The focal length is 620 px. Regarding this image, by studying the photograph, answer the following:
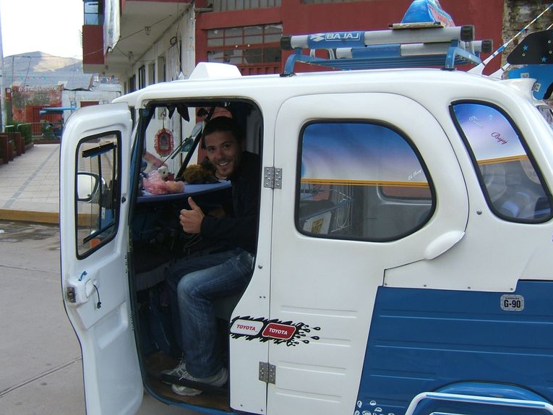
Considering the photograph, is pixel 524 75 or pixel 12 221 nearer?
pixel 524 75

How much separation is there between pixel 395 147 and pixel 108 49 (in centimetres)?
1838

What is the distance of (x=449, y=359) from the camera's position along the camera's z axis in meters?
2.58

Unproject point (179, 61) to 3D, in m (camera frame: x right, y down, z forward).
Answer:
(-2.28, -3.44, 14.73)

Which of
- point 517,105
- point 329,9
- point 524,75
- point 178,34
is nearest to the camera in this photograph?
point 517,105

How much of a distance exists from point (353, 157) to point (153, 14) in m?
12.8

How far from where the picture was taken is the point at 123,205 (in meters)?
3.26

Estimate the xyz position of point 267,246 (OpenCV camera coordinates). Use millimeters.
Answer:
(-42, 178, 2825)

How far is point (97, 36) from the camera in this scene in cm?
2396

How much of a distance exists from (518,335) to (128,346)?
77.7 inches

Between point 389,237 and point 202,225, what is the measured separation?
1.06 meters

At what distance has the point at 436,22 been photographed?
2901 millimetres

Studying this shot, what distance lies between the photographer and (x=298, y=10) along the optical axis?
11.6 metres

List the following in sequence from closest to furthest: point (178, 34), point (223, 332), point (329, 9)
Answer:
1. point (223, 332)
2. point (329, 9)
3. point (178, 34)

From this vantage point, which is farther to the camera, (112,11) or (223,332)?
(112,11)

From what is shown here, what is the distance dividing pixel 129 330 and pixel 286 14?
9389 mm

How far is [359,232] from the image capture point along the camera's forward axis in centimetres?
273

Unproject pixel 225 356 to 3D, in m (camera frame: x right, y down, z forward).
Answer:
(-0.28, 0.82, 3.46)

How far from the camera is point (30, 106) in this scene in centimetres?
4766

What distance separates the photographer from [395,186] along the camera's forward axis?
2663 mm

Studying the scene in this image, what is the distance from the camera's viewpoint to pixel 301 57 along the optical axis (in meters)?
3.29

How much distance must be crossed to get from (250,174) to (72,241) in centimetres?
103
